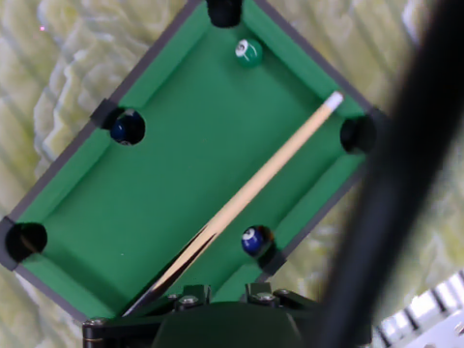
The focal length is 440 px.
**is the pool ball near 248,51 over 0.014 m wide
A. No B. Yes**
B. Yes

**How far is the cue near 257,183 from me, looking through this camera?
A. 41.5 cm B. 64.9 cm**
A. 41.5 cm

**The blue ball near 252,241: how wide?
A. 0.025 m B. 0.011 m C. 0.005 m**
A. 0.025 m

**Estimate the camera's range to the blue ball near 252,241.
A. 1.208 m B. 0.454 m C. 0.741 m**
B. 0.454 m

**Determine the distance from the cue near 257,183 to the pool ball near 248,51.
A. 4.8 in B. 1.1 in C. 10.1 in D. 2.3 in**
A. 4.8 in

